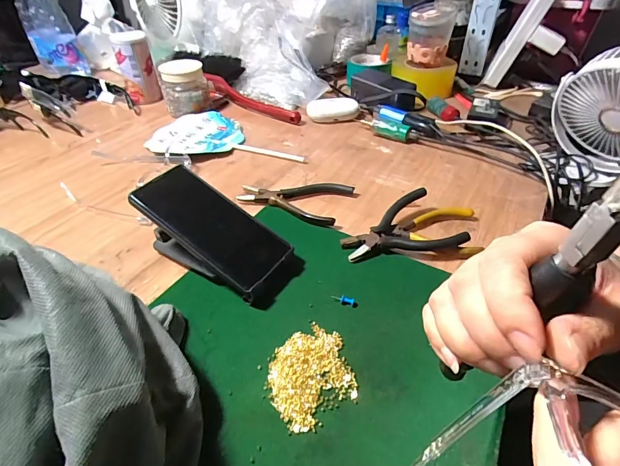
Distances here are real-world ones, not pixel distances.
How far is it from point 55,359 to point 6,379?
0.99 inches

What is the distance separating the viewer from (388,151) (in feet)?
1.965

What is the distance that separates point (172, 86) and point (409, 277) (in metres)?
0.534

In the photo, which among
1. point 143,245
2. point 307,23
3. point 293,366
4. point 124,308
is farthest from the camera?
point 307,23

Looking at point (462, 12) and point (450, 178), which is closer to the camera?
point (450, 178)

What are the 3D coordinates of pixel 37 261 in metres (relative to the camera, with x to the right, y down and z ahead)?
(-0.164, 0.017, 0.222)

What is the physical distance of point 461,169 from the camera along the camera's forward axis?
53.2 cm

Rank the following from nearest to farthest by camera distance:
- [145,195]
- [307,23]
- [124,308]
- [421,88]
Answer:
[124,308] → [145,195] → [421,88] → [307,23]

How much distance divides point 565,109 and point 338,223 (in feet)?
1.139

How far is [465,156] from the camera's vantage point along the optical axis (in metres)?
0.554

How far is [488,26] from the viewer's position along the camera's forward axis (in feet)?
2.341

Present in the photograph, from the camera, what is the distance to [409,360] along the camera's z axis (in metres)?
0.309

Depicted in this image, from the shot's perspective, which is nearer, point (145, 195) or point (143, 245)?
point (145, 195)

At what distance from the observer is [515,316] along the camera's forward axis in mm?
136

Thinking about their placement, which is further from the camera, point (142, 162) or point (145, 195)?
point (142, 162)

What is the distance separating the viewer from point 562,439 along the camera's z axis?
0.408ft

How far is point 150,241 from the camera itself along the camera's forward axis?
42.4 cm

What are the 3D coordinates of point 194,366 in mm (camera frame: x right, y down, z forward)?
(-99, 115, 315)

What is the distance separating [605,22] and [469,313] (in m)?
0.966

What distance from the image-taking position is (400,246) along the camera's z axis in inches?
15.57

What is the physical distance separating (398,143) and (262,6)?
1.457 ft

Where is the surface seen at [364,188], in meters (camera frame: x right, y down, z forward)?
(0.073, -0.060, 0.495)

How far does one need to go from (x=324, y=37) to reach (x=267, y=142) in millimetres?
357
